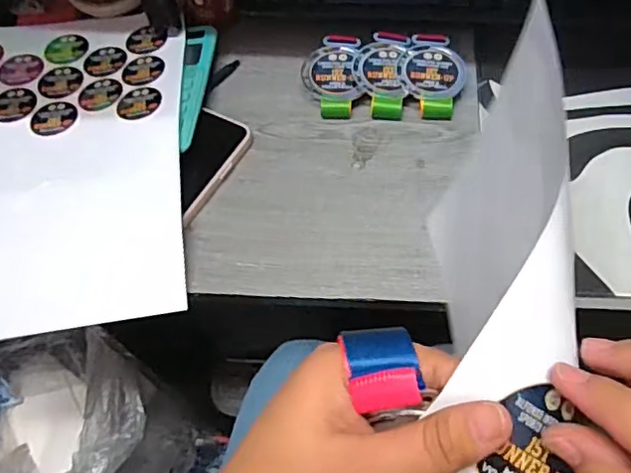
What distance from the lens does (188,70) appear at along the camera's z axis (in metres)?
0.505

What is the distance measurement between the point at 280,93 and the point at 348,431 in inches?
14.65

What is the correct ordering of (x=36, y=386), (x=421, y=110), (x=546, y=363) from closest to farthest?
(x=546, y=363)
(x=421, y=110)
(x=36, y=386)

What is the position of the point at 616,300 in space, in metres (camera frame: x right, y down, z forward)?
(0.215, 0.045, 0.388)

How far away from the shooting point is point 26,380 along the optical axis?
2.487 ft

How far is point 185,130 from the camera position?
471 millimetres

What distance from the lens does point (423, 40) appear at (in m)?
0.507

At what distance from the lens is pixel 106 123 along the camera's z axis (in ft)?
1.593

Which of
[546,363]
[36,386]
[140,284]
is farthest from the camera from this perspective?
[36,386]

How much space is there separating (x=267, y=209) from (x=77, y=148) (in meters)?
0.155

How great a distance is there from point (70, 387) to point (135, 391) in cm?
19.5

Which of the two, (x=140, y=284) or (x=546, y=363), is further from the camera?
(x=140, y=284)

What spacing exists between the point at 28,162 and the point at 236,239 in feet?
0.566

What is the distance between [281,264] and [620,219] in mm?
261

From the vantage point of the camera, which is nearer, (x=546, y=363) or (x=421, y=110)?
(x=546, y=363)

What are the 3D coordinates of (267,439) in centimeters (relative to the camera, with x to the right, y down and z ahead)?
(-1.5, 7.2, 21.5)

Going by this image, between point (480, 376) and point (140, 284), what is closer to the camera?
point (480, 376)

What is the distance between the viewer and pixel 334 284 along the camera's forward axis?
42.6cm

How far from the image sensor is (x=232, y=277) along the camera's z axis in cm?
43.4

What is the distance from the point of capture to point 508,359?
7.91 inches

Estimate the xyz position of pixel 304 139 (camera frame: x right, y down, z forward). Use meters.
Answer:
(-0.006, -0.084, 0.496)

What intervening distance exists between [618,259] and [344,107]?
0.254m

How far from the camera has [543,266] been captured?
20.0cm
